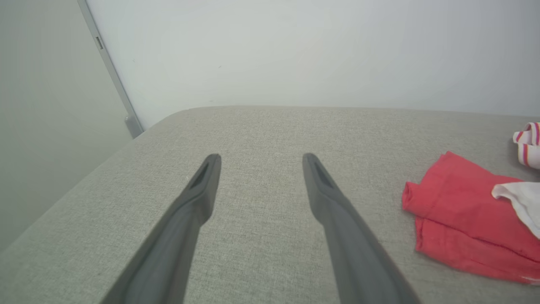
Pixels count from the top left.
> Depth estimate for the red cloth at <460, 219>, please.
approx. 16.6 centimeters
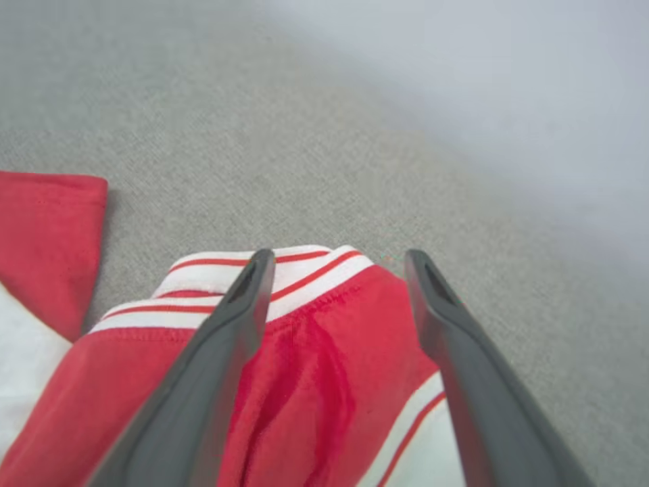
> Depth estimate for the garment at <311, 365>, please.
approx. 14.3 centimeters
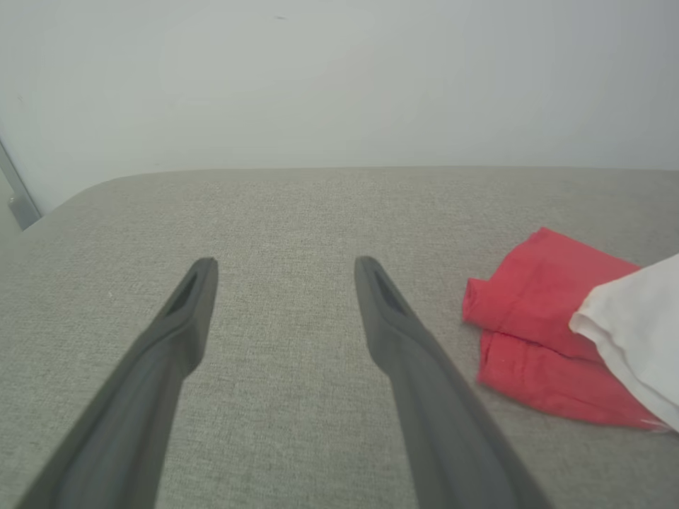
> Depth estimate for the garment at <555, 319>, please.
approx. 19.6 centimeters
